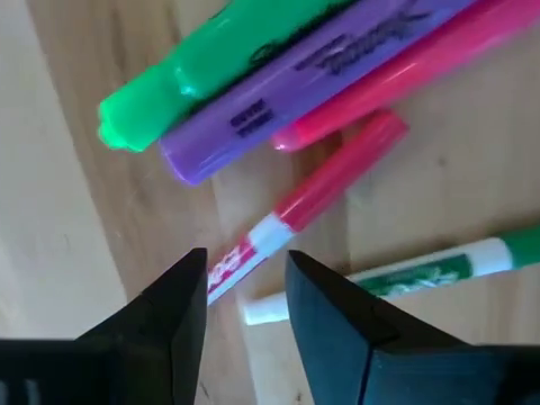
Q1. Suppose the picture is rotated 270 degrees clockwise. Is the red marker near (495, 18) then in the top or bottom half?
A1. top

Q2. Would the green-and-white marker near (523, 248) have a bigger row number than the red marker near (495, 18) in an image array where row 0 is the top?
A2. yes

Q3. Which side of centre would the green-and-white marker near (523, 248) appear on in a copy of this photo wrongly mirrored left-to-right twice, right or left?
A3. right

